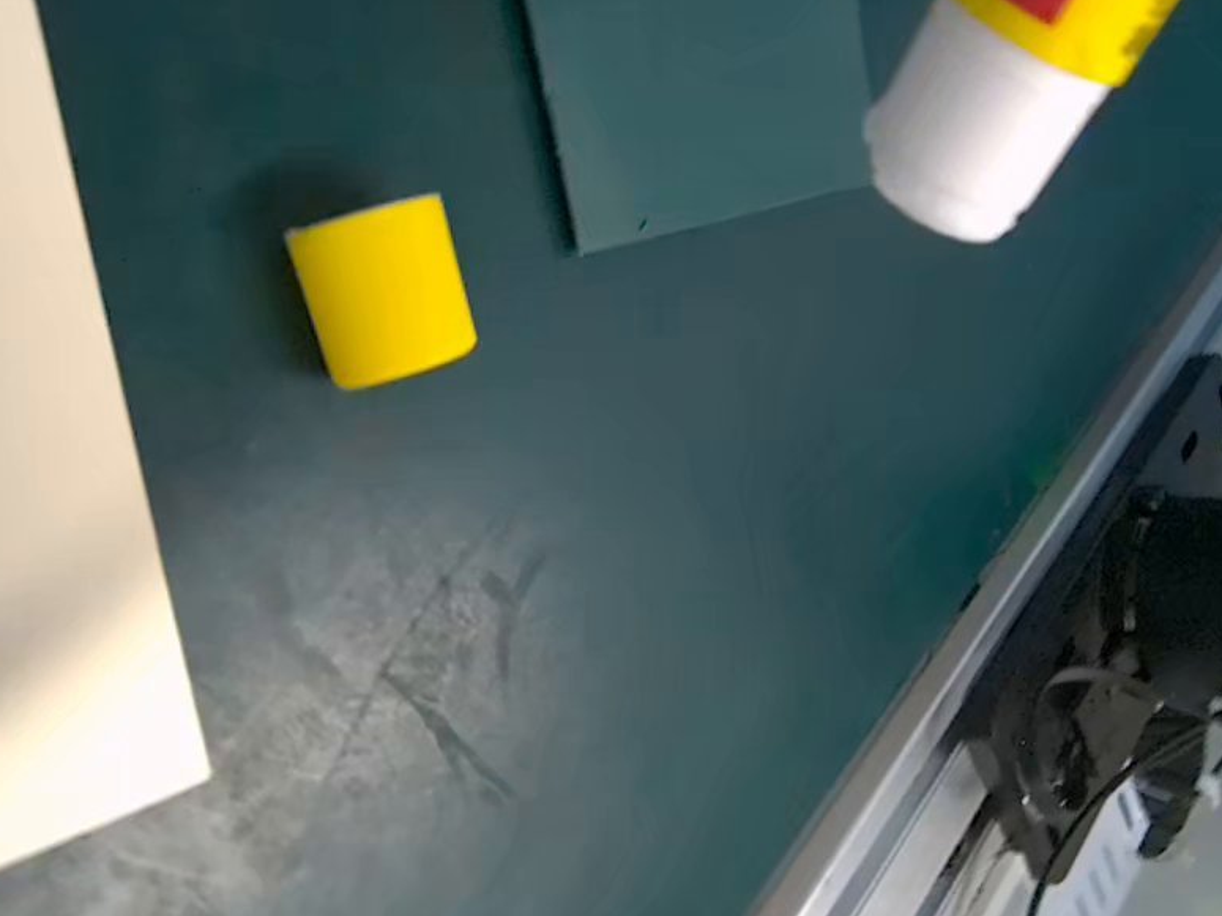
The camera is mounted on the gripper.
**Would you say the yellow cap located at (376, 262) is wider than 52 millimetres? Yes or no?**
No

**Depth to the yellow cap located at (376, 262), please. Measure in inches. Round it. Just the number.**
7

